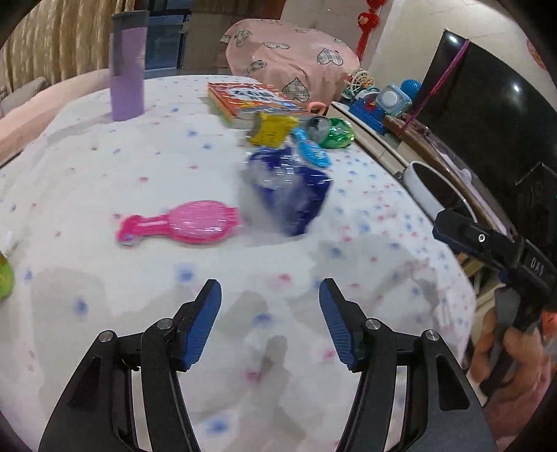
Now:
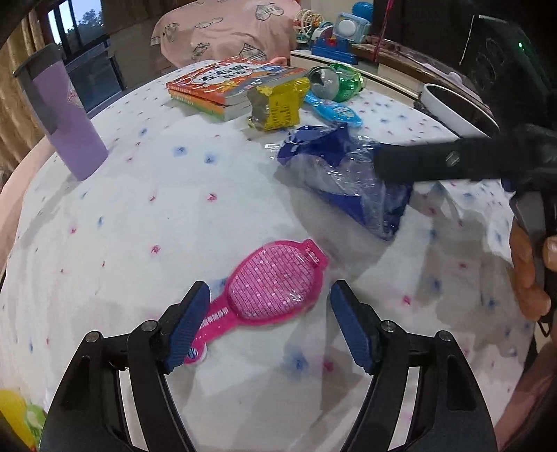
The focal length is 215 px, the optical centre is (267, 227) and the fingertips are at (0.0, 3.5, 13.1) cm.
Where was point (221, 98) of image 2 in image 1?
[236, 110]
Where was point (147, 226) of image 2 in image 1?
[145, 166]
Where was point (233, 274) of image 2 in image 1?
[178, 206]
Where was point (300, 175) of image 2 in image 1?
[251, 174]
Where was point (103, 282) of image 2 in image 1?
[99, 186]
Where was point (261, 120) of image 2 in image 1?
[252, 136]
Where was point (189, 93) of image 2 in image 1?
[219, 98]
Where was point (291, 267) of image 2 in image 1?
[213, 215]
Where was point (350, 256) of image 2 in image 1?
[259, 232]
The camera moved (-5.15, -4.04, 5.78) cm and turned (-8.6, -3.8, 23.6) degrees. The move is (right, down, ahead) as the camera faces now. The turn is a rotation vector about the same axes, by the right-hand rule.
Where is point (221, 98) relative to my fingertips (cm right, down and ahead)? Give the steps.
In image 1: (236, 110)
Lens distortion: too large to triangulate
Depth ≈ 20.3 cm
Right of the camera ≈ -5.2 cm
Down from the camera ≈ -14.3 cm
From the fingertips = (right, down, depth) - fingertips = (-5.2, -14.3, 20.3) - (0.0, 3.5, 13.1) = (-5.2, -17.8, 7.2) cm
Would closing now pinch that exact spot? no
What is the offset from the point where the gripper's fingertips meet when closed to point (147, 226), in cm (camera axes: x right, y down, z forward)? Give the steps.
In image 1: (145, 166)
Lens distortion: large, but it mostly cancels out here
Without the rotation = (145, 166) rotated by (8.6, 3.8, -23.6) degrees = (138, 186)
Parallax in y = 186 - 226 = -40 px
Pixels from centre = 186 - 227 = -41 px
Depth = (focal length · move down - pixels from centre · move ahead) / parallax = (215 · (-4.04) - (-41) · 5.78) / (-40) = (-868.6 - (-236.98)) / (-40) = -631.62 / (-40) = 15.8 cm
Right of the camera ≈ -10.0 cm
Down from the camera ≈ -0.1 cm
From the fingertips = (right, down, depth) - fingertips = (-10.0, -0.1, 15.8) - (0.0, 3.5, 13.1) = (-10.0, -3.6, 2.7) cm
Would closing now pinch that exact spot? no
